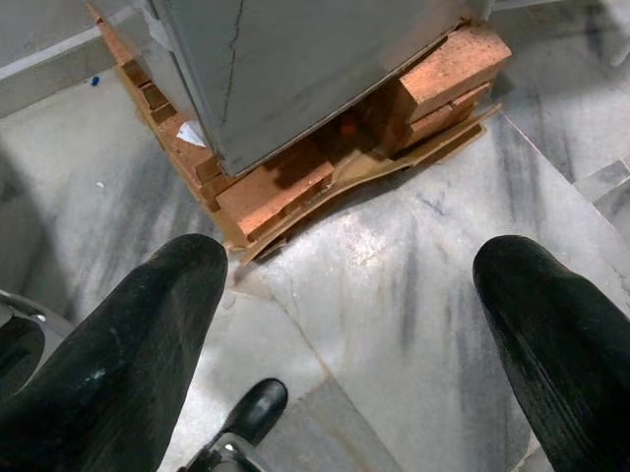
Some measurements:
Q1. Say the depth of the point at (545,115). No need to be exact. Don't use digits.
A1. Eighty-four centimetres

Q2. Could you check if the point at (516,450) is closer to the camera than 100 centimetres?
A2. Yes

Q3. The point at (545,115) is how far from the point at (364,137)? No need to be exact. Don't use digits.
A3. Forty centimetres

